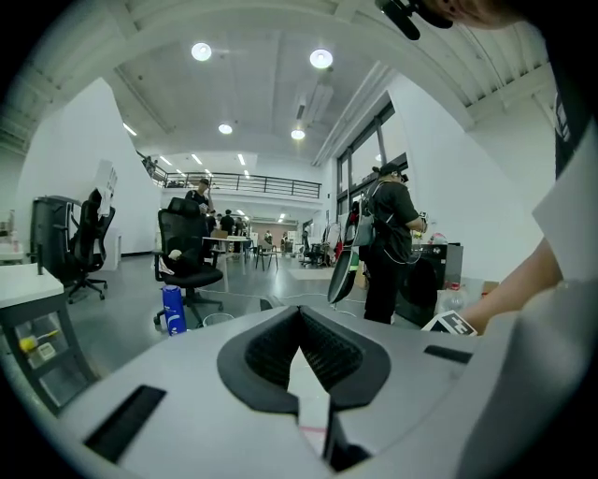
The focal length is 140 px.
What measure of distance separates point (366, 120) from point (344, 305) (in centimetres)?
502.1

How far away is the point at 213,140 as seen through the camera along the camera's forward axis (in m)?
5.432

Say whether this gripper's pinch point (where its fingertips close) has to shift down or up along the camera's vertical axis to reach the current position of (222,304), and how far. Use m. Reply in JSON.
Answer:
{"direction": "down", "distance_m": 0.747}

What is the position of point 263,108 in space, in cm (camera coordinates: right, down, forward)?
(-127.0, -490.7, 428.5)

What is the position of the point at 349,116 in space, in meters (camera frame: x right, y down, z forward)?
(1.706, -3.871, 3.601)

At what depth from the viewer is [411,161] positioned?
1.985 metres

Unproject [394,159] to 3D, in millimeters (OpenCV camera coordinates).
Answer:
(2263, -1782, 2660)

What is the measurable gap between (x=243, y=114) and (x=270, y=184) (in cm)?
327.6

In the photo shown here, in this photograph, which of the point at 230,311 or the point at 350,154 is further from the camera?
the point at 350,154

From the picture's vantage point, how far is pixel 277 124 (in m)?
5.119

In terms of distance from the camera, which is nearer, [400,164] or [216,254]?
[216,254]

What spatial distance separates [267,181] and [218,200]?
8.058 feet

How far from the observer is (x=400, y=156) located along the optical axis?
2486mm

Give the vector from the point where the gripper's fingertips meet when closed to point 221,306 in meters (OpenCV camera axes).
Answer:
(-0.827, 0.712, 1.239)

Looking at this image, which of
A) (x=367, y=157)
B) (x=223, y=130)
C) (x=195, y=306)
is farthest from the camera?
(x=223, y=130)

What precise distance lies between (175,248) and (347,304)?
7.219 ft

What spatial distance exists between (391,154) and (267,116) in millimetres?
4912

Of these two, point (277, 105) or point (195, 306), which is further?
point (277, 105)

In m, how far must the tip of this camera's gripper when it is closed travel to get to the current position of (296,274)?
3.439

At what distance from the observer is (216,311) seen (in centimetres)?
129.5

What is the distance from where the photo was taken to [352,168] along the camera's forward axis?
4.658 meters

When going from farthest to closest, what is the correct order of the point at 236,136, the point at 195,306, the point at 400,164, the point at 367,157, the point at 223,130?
the point at 236,136
the point at 223,130
the point at 367,157
the point at 400,164
the point at 195,306

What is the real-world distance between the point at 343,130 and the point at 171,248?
19.141 feet

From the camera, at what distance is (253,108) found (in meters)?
4.204

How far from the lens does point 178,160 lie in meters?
5.770

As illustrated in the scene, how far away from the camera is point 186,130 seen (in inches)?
179.35

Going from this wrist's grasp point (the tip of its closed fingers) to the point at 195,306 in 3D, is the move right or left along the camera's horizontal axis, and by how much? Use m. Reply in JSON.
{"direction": "left", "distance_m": 1.138}
